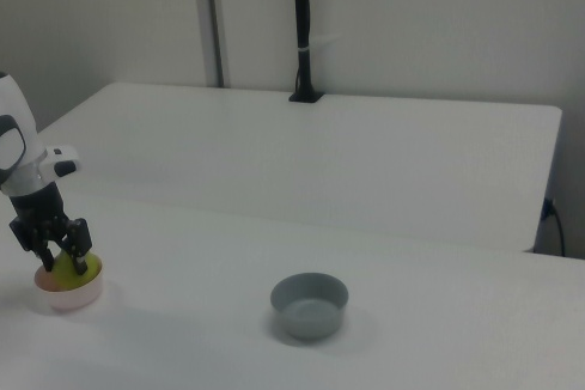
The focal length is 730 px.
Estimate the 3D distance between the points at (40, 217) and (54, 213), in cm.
2.4
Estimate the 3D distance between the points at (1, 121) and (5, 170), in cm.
7.0
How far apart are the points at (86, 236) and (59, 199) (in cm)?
7.4
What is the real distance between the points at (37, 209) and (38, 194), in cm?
2.5
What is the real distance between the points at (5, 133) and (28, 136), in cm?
7.5
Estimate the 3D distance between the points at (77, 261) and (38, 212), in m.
0.12
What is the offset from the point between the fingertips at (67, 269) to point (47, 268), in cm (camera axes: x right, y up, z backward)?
-3.5, 0.2, -0.4
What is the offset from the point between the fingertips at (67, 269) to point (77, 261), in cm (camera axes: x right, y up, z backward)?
2.3, 1.5, 3.7
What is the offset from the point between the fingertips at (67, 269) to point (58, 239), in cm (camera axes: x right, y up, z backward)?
-0.3, 5.0, 6.8
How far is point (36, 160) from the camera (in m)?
1.09
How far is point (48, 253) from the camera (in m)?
1.24
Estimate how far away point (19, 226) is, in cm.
120.7
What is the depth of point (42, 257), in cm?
122.7
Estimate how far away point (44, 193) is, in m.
1.12
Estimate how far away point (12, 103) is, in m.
1.04
